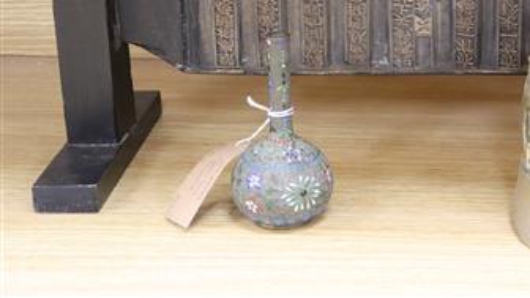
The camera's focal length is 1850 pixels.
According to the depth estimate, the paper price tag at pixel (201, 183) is 113.9 cm from the camera.
